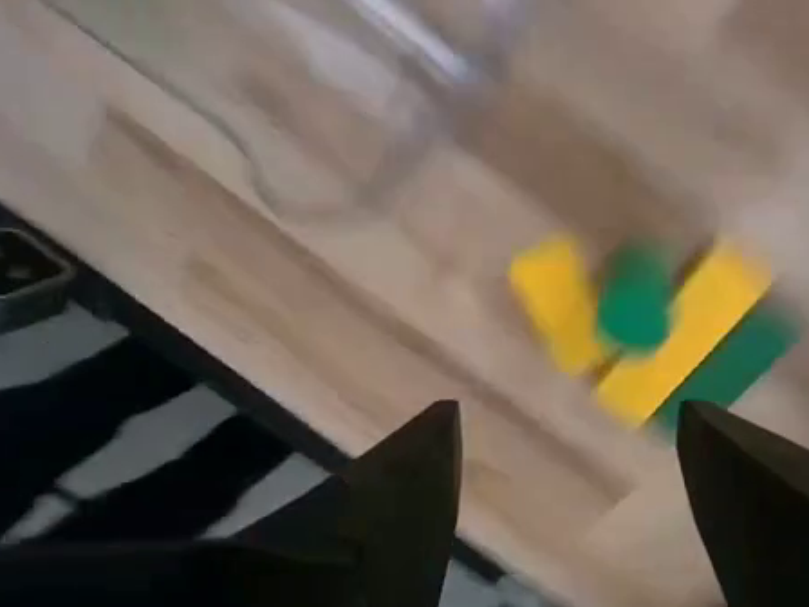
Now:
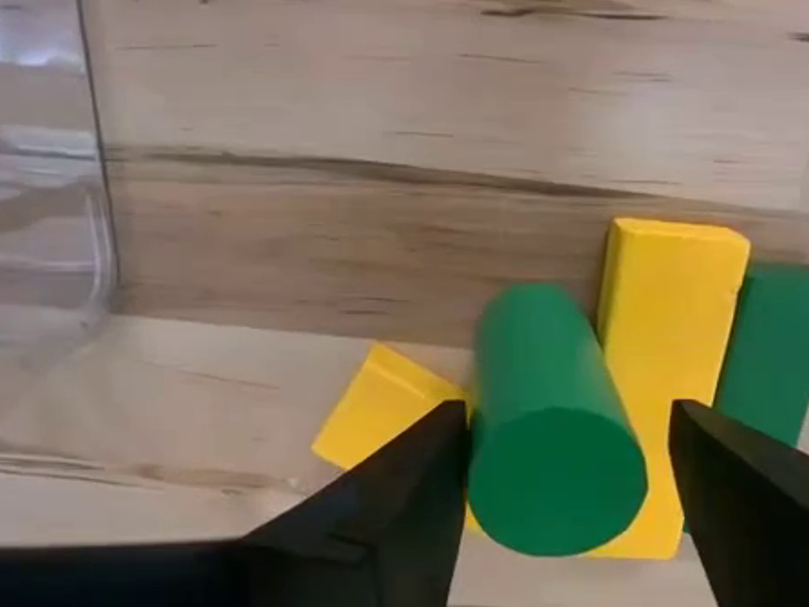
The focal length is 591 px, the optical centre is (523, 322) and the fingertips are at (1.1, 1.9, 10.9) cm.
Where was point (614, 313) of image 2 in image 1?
[680, 290]
